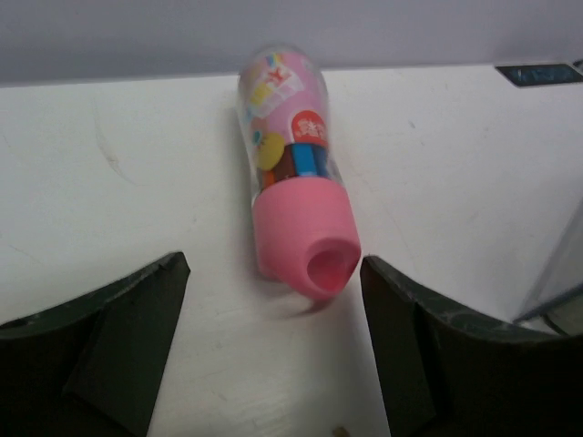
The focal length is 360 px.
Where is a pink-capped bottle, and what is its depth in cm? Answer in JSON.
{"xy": [306, 236], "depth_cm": 12.6}
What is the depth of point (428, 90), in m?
0.281
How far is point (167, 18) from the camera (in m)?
0.221
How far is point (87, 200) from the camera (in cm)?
16.5
